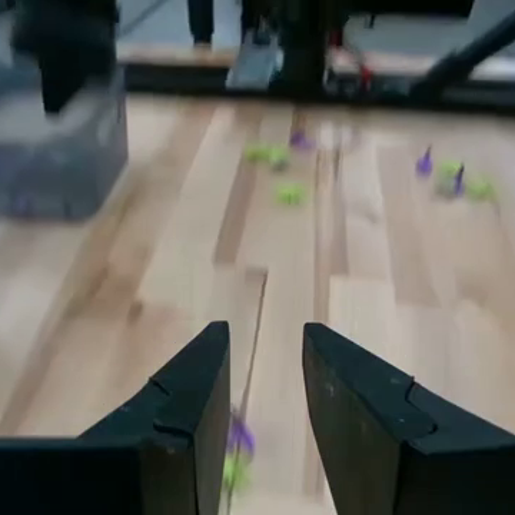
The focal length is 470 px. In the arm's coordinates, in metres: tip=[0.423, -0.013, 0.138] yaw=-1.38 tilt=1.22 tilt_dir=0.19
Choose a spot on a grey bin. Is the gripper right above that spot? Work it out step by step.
Grey bin: at (29, 165)
Where the gripper would land: below the picture
Error right in the picture ≈ -0.157 m
Error up in the picture ≈ 0.238 m
Picture right, in the arm's axes = (cos(yaw), sin(yaw)) = (cos(-1.38), sin(-1.38)) = (0.190, -0.982)
Picture up, in the arm's axes = (-sin(yaw), cos(yaw)) = (0.982, 0.190)
Move = error right × picture right + error up × picture up = -0.157 × (0.190, -0.982) + 0.238 × (0.982, 0.190) = (0.204, 0.199) m
Goal = tip + move = (0.423, -0.013) + (0.204, 0.199) = (0.627, 0.186) m
Length of the move = √(0.204² + 0.199²) = 0.285 m
Lined up (within 0.02 m)? 0.285 ≥ 0.02, so no
